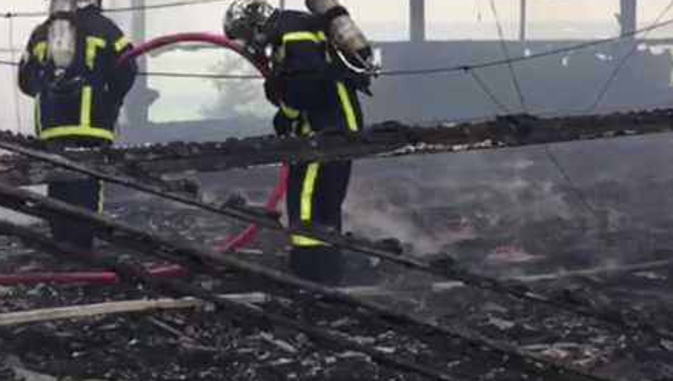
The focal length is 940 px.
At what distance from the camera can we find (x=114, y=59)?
6454mm

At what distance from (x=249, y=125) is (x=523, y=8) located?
7754mm

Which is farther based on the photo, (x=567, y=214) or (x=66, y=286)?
(x=567, y=214)

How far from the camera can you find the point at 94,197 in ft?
20.6

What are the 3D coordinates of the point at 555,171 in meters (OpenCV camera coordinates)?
(3.19, -0.28, 13.49)

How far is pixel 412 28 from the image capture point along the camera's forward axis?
2383 cm

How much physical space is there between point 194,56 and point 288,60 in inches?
808

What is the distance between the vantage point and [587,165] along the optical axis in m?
14.3

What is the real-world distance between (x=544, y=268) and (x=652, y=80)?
81.3 feet

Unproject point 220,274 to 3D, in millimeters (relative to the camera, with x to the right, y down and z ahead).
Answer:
(-208, 150, 1712)

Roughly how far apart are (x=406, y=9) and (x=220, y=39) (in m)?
21.5

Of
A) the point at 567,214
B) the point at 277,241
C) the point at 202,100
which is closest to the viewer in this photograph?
the point at 277,241

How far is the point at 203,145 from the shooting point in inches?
71.6

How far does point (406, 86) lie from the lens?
79.5 ft

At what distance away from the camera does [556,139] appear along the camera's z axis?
213 cm

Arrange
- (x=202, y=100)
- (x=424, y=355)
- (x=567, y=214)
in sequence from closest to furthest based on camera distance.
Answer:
1. (x=424, y=355)
2. (x=567, y=214)
3. (x=202, y=100)

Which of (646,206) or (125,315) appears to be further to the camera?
(646,206)

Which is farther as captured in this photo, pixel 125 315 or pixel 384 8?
pixel 384 8

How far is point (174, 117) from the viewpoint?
27.0 m

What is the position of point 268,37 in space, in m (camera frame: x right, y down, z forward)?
(-0.42, -0.94, 5.78)

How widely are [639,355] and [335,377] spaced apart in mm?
1619

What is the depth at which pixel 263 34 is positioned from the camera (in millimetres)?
5866

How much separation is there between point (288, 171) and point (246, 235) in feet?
1.78
